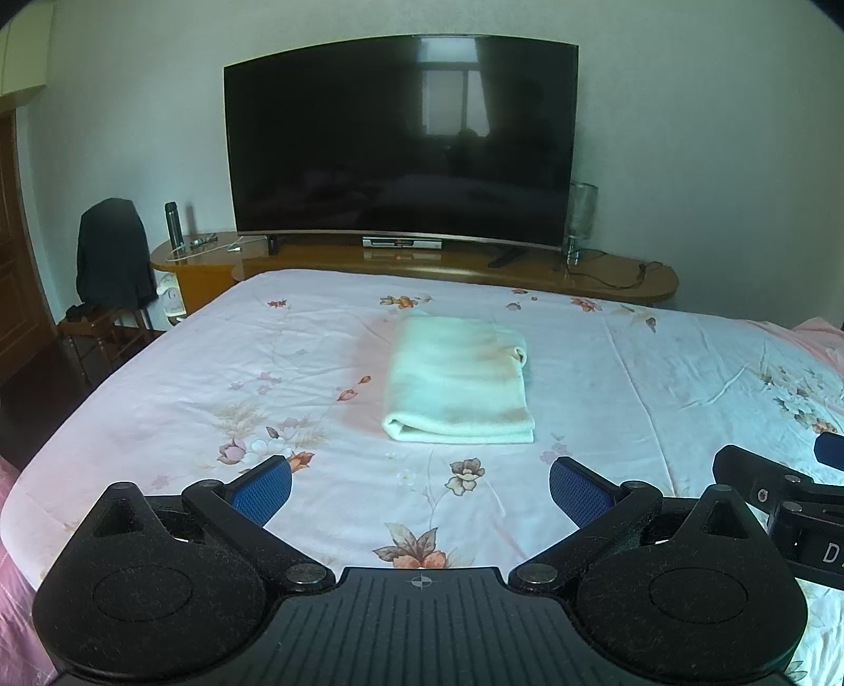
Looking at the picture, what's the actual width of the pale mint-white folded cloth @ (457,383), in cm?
I'd put it at 17.6 cm.
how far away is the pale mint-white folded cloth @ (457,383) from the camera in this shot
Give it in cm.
50.8 cm.
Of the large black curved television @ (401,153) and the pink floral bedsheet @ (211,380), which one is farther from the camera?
The large black curved television sits farther back.
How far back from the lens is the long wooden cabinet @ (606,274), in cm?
118.6 cm or so.
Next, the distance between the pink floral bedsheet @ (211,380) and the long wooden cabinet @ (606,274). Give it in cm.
It comes to 118.0 cm.
